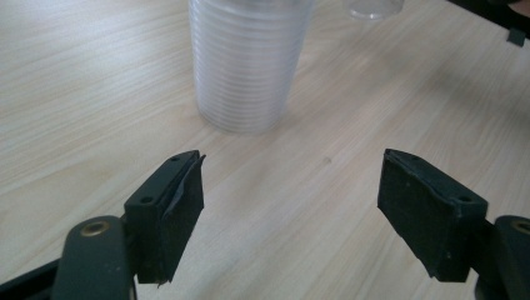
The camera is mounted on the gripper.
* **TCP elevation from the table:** 6.6 centimeters
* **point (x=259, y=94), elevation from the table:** 3.9 centimeters
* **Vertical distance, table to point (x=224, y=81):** 4.7 centimeters
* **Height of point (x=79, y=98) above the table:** 0.0 centimeters
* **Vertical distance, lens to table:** 16.0 centimeters
